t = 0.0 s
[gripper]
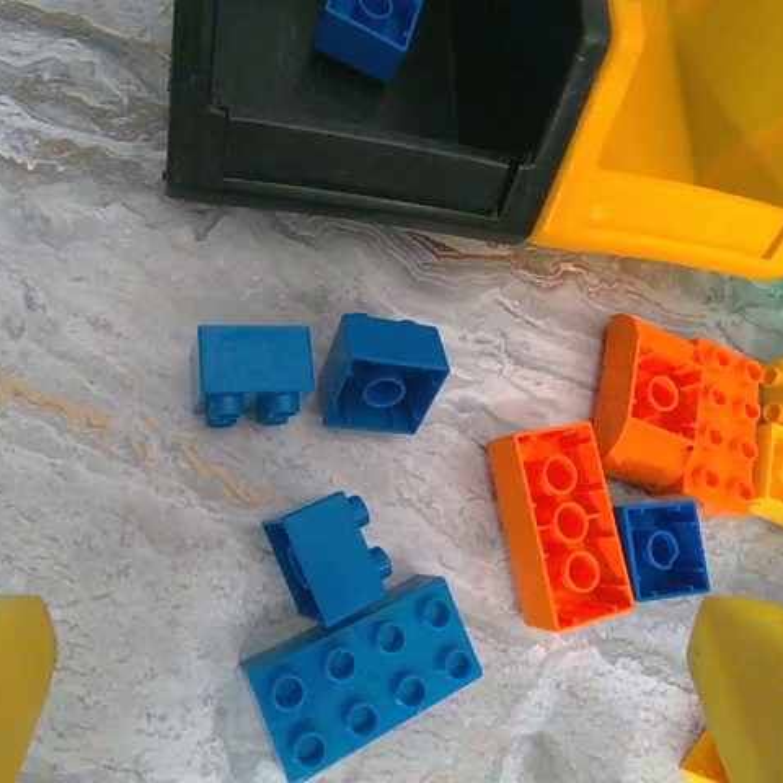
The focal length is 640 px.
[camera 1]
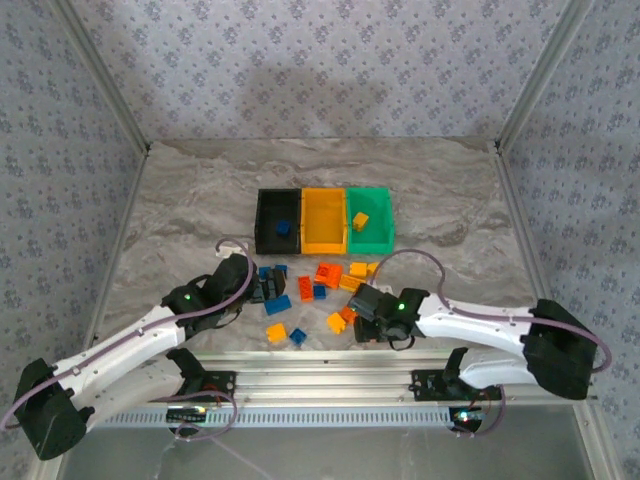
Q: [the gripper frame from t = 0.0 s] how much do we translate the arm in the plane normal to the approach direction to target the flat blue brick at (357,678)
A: Lining up the fingers on the flat blue brick at (357,678) means moving them 3 millimetres to the left and 78 millimetres down.
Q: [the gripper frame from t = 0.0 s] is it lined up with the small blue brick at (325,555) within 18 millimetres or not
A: No
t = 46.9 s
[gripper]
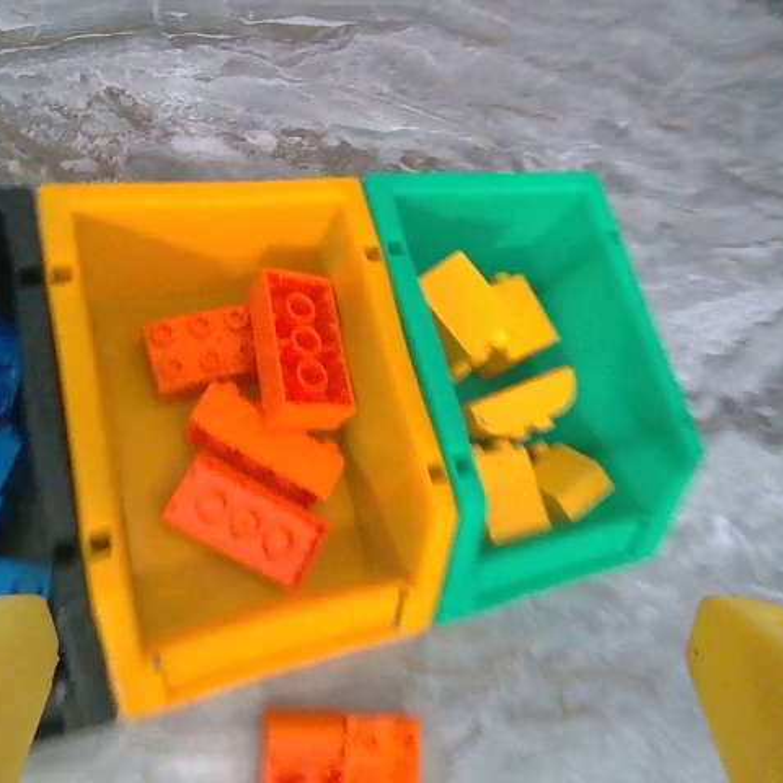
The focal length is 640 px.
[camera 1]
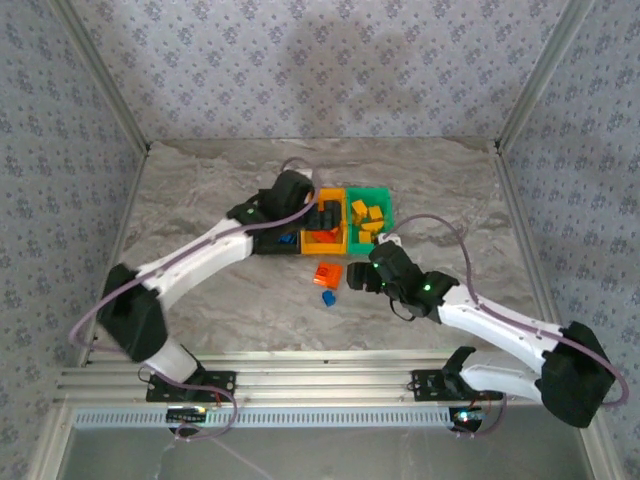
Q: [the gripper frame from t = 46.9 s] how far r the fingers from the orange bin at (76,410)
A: The orange bin at (76,410) lies roughly 140 millimetres from the fingertips.
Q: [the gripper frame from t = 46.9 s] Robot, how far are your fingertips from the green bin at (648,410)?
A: Straight-line range from the fingertips to the green bin at (648,410): 230 millimetres.
